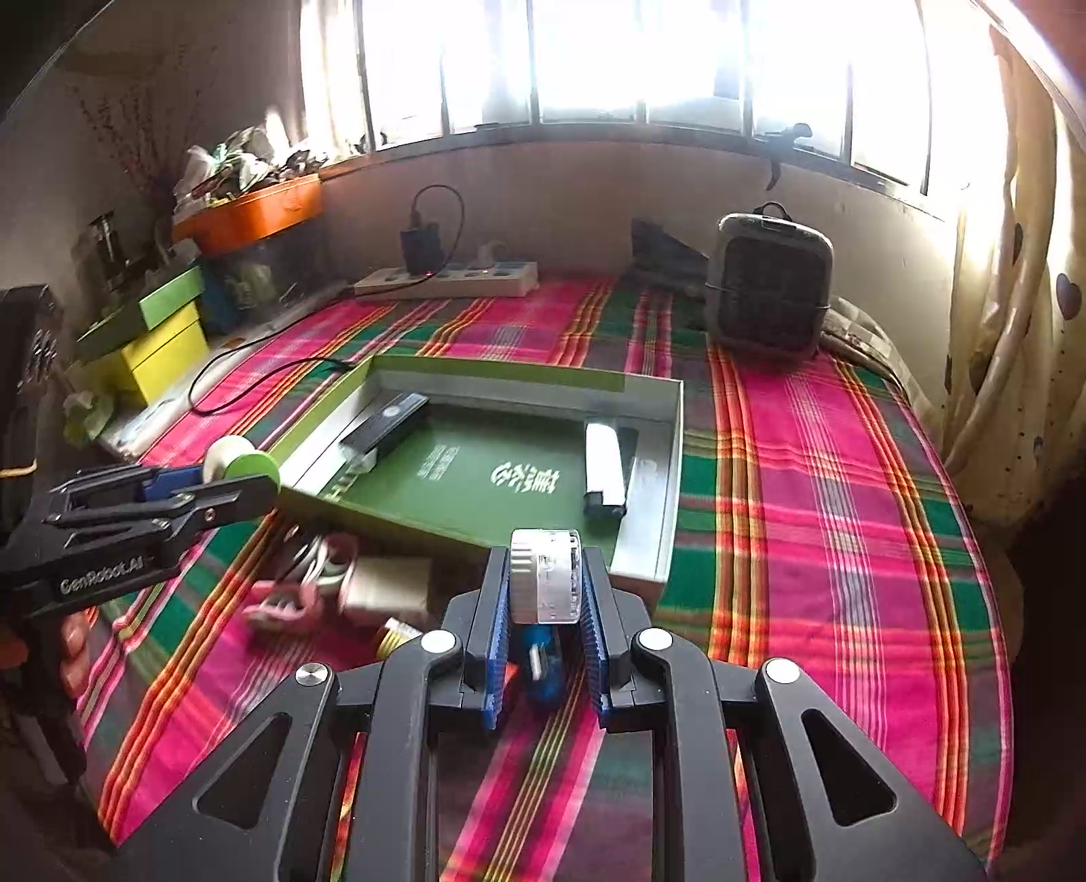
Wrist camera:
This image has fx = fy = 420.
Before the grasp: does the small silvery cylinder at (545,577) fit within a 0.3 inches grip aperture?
No.
